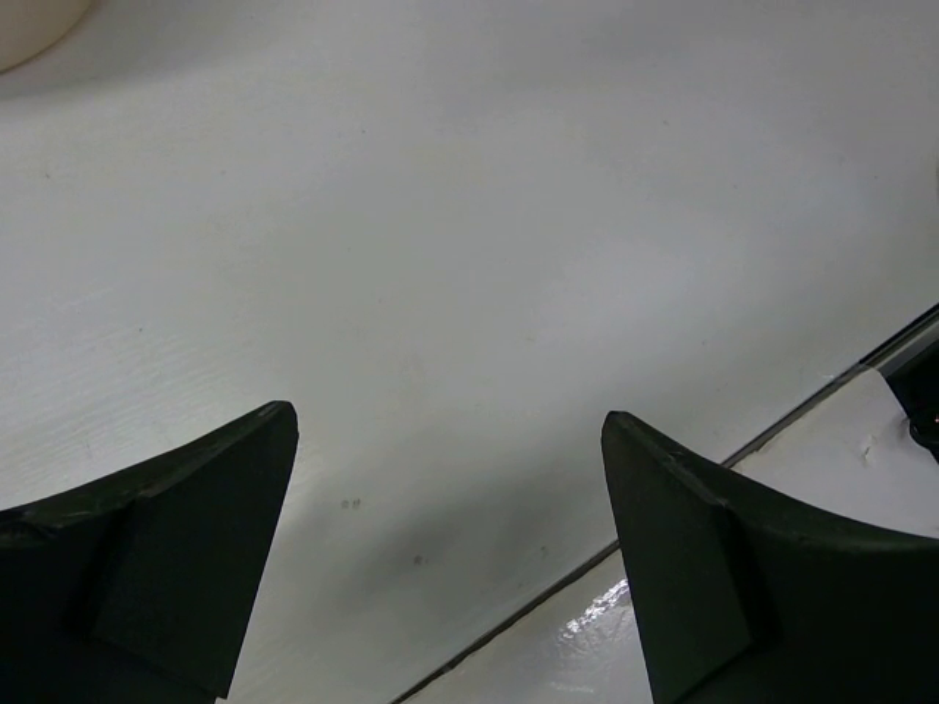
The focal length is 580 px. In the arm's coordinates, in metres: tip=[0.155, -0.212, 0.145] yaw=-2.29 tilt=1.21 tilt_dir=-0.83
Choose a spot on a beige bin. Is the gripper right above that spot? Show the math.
Beige bin: pixel (34, 25)
Where the gripper would land: (380, 475)
Offset right in the image ≈ -0.177 m
Offset up in the image ≈ 0.201 m
Image right, in the arm's axes = (cos(yaw), sin(yaw)) = (cos(-2.29), sin(-2.29)) = (-0.659, -0.752)
Image up, in the arm's axes = (-sin(yaw), cos(yaw)) = (0.752, -0.659)
Move = offset right × image right + offset up × image up = -0.177 × (-0.659, -0.752) + 0.201 × (0.752, -0.659) = (0.268, 0.001) m
Goal = tip + move = (0.155, -0.212) + (0.268, 0.001) = (0.423, -0.211) m
Length of the move = √(0.268² + 0.001²) = 0.268 m
Lined up (within 0.02 m)? 0.268 ≥ 0.02, so no
